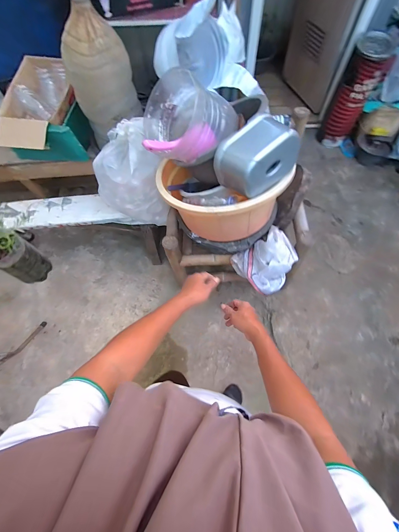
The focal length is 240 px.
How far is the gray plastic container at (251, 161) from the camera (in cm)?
75.3
